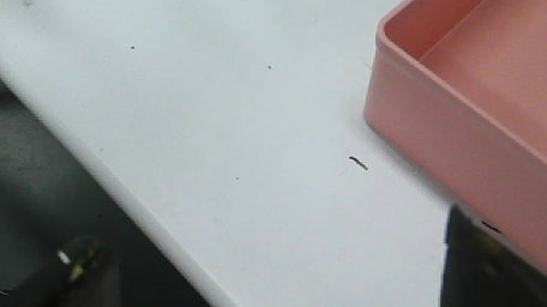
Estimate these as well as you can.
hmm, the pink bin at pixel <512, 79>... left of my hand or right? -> right
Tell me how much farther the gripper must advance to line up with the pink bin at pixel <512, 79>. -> 13.4in
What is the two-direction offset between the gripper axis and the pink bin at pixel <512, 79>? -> 7.3in to the right and 2.5in down
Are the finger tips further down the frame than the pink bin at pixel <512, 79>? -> yes
